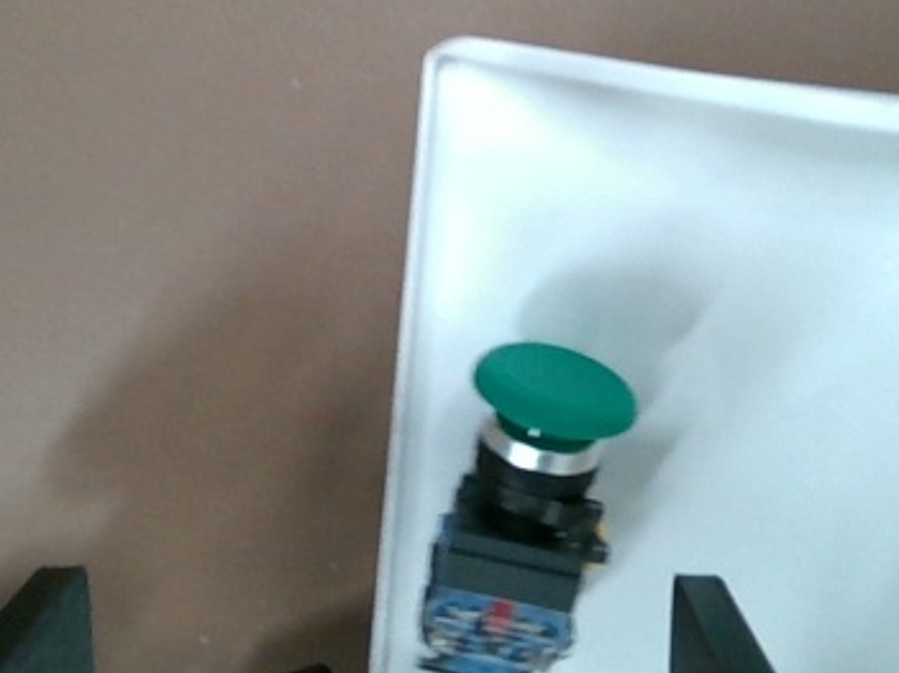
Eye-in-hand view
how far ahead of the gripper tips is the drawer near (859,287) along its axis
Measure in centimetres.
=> 8.0
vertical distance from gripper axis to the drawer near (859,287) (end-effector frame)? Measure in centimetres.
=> up 3.9
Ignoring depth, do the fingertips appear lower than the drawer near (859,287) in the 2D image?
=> yes
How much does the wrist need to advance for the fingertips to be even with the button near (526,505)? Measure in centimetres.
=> 7.7
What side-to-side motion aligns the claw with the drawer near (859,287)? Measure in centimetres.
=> right 11.0
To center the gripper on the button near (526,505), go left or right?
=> right
